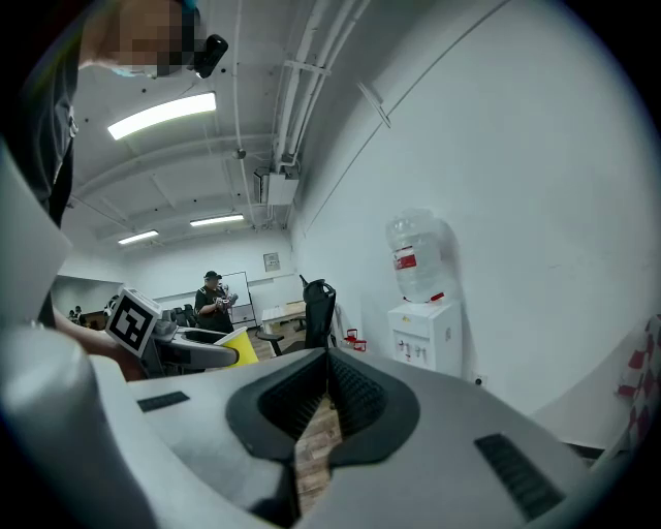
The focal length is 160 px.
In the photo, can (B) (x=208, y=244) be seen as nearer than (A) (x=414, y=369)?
No

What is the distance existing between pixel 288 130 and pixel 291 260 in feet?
9.511

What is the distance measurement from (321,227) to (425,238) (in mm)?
1639

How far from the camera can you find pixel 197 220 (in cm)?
229.8

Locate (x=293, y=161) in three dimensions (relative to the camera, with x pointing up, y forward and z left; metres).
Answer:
(1.437, 1.851, 0.505)

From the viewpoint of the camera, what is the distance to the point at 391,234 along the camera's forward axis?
0.773 metres

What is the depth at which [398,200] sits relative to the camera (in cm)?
97.0

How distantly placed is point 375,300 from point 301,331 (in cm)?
244.2

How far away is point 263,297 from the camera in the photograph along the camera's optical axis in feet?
11.772

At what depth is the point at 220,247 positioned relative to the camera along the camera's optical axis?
3357 mm

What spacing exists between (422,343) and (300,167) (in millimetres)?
2780

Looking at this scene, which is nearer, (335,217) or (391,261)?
(391,261)

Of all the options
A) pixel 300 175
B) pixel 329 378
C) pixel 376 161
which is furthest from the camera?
pixel 300 175

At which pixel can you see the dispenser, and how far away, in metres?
(425, 333), 0.609 metres

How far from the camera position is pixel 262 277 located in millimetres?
3647

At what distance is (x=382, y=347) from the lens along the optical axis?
1.298 meters

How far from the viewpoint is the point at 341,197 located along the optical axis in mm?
1595

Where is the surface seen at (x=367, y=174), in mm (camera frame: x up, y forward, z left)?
(790, 1186, -304)

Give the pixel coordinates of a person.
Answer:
[215, 305]
